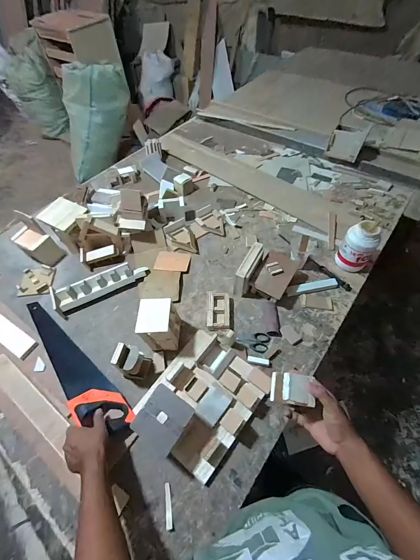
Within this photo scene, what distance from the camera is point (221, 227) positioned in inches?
40.46

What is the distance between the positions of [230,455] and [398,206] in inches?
43.74

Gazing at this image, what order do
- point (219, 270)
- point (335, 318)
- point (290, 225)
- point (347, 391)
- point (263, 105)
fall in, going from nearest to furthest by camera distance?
1. point (335, 318)
2. point (219, 270)
3. point (290, 225)
4. point (347, 391)
5. point (263, 105)

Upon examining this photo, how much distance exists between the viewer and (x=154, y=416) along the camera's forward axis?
57.7 centimetres

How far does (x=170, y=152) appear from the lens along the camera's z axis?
54.23 inches

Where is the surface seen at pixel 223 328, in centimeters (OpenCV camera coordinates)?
(3.9, 13.8, 77.4)

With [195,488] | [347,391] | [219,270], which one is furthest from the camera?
[347,391]

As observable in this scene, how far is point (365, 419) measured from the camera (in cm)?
137.0

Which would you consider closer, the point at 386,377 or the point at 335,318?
the point at 335,318

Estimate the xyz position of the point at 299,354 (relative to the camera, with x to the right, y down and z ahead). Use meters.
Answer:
(0.247, 0.207, 0.746)

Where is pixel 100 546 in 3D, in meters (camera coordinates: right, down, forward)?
(-0.164, 0.398, 0.403)

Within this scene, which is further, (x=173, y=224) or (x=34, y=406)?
(x=173, y=224)

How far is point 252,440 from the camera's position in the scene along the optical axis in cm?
63.4

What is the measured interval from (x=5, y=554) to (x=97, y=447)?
126.5 cm

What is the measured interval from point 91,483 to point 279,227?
92.7 cm

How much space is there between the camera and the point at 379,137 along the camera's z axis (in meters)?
1.369

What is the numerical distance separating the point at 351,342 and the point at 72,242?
1510 mm

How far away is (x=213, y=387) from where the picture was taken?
0.685m

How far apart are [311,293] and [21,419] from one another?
2.830ft

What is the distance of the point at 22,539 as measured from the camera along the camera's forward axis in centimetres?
118.4

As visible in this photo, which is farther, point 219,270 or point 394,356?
point 394,356

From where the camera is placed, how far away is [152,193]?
1.148m

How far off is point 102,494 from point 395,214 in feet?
4.116
